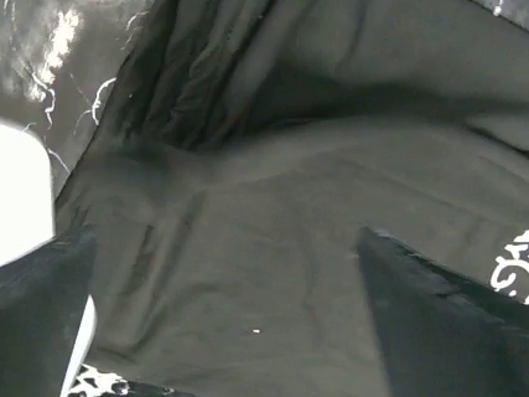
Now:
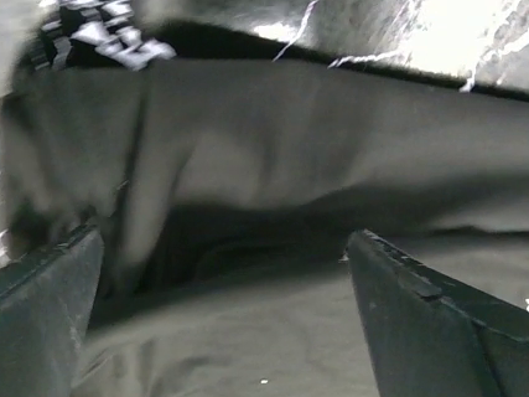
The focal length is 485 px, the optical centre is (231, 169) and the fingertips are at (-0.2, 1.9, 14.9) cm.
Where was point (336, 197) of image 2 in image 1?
[392, 85]
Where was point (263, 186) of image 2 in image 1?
[348, 57]
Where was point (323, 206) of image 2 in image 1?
[382, 91]
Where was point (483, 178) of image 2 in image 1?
[494, 92]
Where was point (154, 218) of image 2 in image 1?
[267, 61]
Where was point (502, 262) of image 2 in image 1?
[494, 185]
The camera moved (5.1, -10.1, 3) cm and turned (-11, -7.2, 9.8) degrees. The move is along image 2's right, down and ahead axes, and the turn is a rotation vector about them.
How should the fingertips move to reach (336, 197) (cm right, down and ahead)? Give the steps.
Same point in image 1: (392, 85)
Lens distortion: small
Corrected for the turn = (392, 85) rotated by (11, 7.2, -9.8) degrees = (448, -58)
Shift in y = -58 - 197 = -255 px
Pixels from centre = -58 - 169 = -227 px
Depth = (focal length * move down - pixels from centre * move ahead) / shift = (485 * (-10.1) - (-227) * 3) / (-255) = (-4898.5 - (-681)) / (-255) = -4217.5 / (-255) = 16.5 cm
Right of the camera = (x - centre x) * depth / focal length = (336 - 231) * 16.5 / 485 = 3.6 cm
Down from the camera = (y - centre y) * depth / focal length = (197 - 169) * 16.5 / 485 = 1.0 cm
From the fingertips = (right, down, depth) - fingertips = (3.6, 1.0, 16.5) - (-0.2, 1.9, 14.9) = (3.8, -0.9, 1.6) cm
Between the fingers? no
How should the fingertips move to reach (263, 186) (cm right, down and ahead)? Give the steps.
Same point in image 1: (348, 57)
Lens distortion: small
Corrected for the turn = (348, 57) rotated by (11, 7.2, -9.8) degrees = (394, -80)
Shift in y = -80 - 186 = -266 px
Pixels from centre = -80 - 169 = -249 px
Depth = (focal length * move down - pixels from centre * move ahead) / shift = (485 * (-10.1) - (-249) * 3) / (-266) = (-4898.5 - (-747)) / (-266) = -4151.5 / (-266) = 15.6 cm
Right of the camera = (x - centre x) * depth / focal length = (263 - 231) * 15.6 / 485 = 1.0 cm
Down from the camera = (y - centre y) * depth / focal length = (186 - 169) * 15.6 / 485 = 0.5 cm
From the fingertips = (right, down, depth) - fingertips = (1.0, 0.5, 15.6) - (-0.2, 1.9, 14.9) = (1.2, -1.4, 0.7) cm
Between the fingers? maybe
